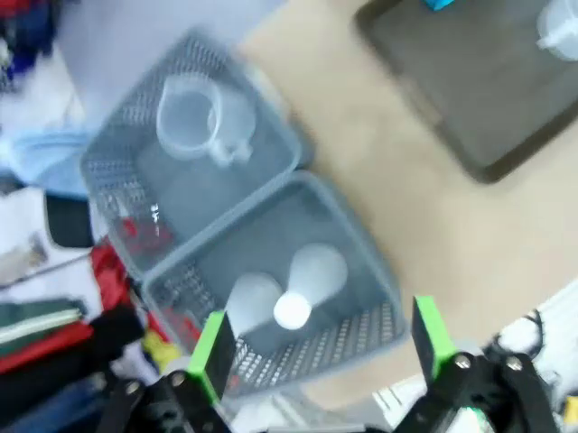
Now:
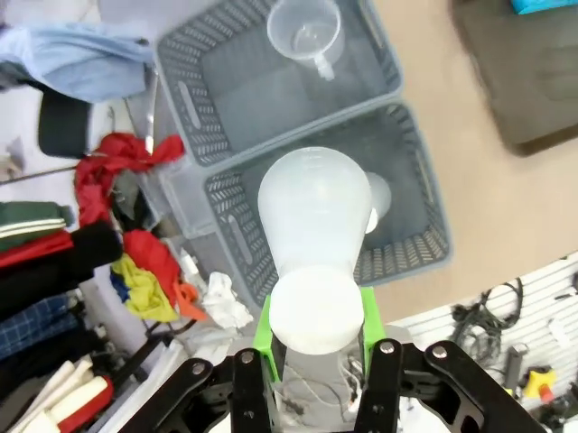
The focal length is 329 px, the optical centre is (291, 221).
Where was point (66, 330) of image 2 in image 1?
[99, 409]
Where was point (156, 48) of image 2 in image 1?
[82, 165]
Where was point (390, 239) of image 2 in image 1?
[356, 309]
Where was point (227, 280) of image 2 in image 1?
hidden
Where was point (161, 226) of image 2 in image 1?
[180, 301]
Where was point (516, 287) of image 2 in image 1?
[533, 316]
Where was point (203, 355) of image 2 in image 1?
[246, 418]
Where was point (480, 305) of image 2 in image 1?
[493, 345]
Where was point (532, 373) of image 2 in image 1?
[569, 398]
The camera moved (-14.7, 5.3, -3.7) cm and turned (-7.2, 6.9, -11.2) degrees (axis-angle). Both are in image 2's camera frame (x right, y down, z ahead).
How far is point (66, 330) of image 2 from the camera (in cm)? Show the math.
In image 1: (99, 409)
Lens distortion: too large to triangulate
Estimated depth: about 99.2 cm
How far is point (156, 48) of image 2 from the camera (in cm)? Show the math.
In image 1: (82, 165)
Lens distortion: too large to triangulate
Estimated depth: about 41.5 cm
